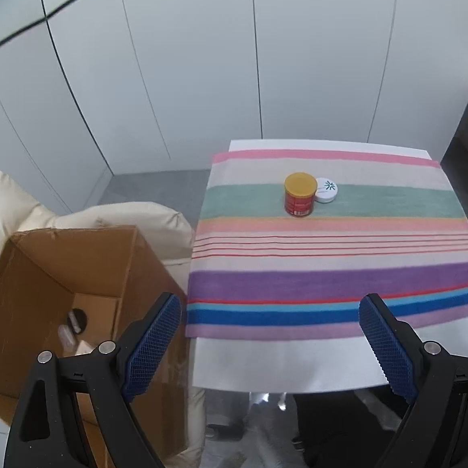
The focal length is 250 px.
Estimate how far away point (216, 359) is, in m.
0.31
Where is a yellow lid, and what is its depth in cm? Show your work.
Pixel: (300, 195)
Opposite edges: (284, 184), (317, 184)
Apparent size = 317 - 284 = 33 px
Real size ≈ 5.5 cm
Depth = focal length × real size / apparent size = 250 × 5.5 / 33 = 41.7 cm
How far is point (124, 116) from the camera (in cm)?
90.0
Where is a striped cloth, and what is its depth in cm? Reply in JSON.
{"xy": [335, 246], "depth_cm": 40.7}
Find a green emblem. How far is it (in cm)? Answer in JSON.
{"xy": [326, 190], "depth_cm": 45.8}
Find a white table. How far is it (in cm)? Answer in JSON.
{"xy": [343, 368], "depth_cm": 29.8}
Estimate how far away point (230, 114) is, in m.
0.91
